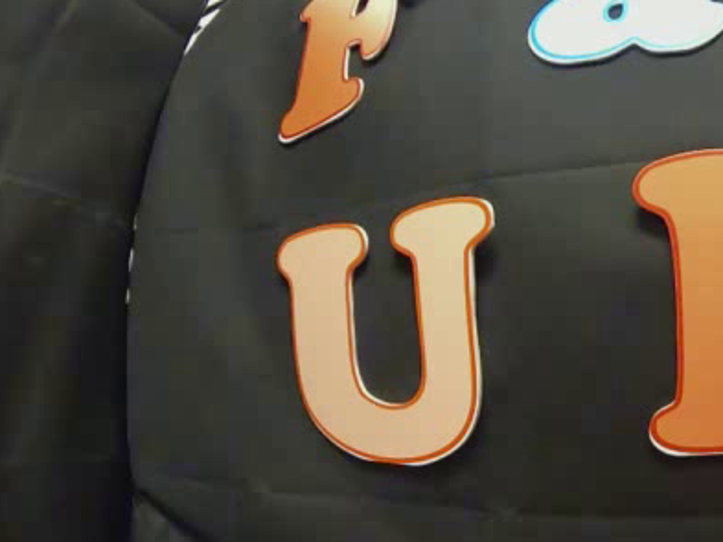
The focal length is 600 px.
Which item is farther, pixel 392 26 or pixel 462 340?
pixel 392 26

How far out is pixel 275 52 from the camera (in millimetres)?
949

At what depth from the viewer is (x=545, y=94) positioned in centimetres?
64.3

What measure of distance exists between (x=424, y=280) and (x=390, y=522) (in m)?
0.34

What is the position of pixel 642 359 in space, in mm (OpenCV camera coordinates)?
(265, 97, 507)

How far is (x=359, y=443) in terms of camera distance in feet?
2.33

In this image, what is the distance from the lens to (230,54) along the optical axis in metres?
1.01

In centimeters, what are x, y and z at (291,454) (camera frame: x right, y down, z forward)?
(-11.1, 26.9, 76.9)

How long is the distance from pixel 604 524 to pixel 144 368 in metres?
0.75

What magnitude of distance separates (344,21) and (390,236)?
1.372ft

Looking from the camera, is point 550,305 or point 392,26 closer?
point 550,305

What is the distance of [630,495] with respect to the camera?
50.5cm

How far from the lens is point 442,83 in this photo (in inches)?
28.89

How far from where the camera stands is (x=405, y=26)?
31.05 inches

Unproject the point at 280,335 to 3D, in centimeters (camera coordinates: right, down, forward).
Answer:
(-11.4, 9.4, 80.1)

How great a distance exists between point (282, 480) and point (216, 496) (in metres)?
0.15

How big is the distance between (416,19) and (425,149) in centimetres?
24.4

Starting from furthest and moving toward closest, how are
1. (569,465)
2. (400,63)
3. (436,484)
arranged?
(400,63) > (436,484) > (569,465)

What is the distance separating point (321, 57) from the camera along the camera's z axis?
86.6cm

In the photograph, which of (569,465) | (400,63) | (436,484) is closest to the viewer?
(569,465)

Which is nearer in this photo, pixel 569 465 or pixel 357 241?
pixel 569 465

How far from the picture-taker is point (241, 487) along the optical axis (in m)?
0.81

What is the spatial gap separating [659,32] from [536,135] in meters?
0.20
